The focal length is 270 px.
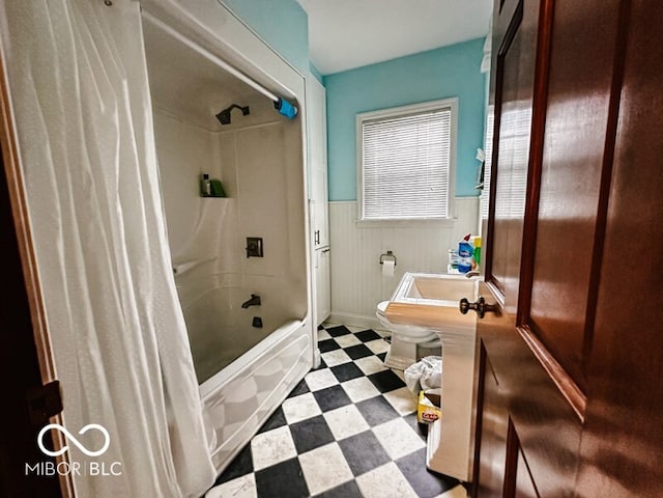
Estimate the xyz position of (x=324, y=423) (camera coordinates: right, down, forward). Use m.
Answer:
(-0.04, 0.94, 1.43)

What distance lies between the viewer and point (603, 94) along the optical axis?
27cm

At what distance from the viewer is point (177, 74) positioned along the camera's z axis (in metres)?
1.42

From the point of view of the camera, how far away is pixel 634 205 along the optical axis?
0.22m

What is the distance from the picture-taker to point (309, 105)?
6.08ft

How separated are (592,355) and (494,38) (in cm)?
87

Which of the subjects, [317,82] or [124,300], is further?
[317,82]

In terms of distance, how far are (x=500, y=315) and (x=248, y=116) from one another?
72.1 inches

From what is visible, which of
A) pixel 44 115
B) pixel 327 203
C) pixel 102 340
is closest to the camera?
pixel 44 115

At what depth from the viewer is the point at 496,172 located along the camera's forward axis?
0.70 m

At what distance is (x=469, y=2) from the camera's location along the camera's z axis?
1.63 metres

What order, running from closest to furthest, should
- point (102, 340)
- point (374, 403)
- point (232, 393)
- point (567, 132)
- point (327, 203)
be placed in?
1. point (567, 132)
2. point (102, 340)
3. point (232, 393)
4. point (374, 403)
5. point (327, 203)

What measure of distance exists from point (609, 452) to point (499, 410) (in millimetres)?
416

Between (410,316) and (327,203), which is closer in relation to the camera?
(410,316)

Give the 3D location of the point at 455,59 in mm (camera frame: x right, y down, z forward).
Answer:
(941, -1437, 2016)

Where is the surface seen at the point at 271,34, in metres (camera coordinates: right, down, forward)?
(-0.31, -1.13, 1.40)

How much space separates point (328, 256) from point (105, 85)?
208cm

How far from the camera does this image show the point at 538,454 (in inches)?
15.2

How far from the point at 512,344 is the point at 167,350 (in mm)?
955

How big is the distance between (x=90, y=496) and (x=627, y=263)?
1151 mm

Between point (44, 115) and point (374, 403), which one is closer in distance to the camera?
point (44, 115)

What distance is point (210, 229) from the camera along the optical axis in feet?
6.38

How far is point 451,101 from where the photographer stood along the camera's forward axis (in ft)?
6.76
